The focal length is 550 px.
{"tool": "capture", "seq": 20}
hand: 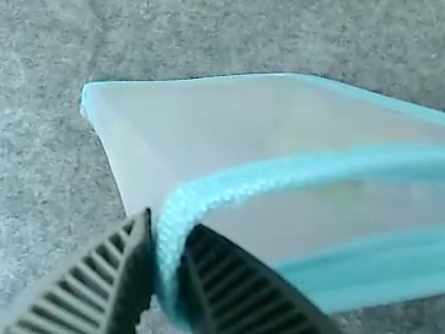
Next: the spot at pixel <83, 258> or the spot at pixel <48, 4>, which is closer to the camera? The spot at pixel <83, 258>.
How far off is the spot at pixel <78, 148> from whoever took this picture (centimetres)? About 30.0 cm.
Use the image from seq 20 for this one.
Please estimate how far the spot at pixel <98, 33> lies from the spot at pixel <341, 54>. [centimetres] About 14.0 cm.
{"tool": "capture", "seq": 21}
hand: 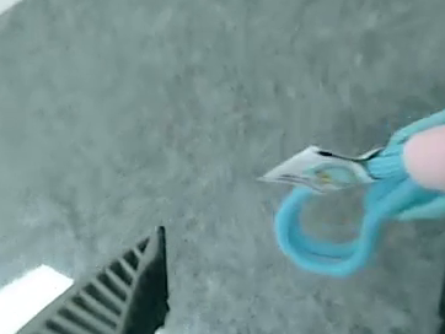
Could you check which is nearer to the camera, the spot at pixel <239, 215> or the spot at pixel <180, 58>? The spot at pixel <239, 215>.
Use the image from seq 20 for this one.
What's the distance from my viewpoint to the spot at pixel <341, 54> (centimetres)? About 31.9 cm.
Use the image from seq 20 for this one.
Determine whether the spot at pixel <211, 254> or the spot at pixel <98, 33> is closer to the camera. The spot at pixel <211, 254>.
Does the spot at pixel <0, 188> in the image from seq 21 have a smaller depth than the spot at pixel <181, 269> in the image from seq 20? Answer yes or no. No.
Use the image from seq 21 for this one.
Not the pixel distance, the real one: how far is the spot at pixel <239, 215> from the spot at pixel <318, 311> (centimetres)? About 7.1 cm.
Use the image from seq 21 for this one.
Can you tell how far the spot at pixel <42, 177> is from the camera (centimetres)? About 39.1 cm.
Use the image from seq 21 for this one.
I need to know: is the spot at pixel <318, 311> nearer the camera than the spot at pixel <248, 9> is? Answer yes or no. Yes.
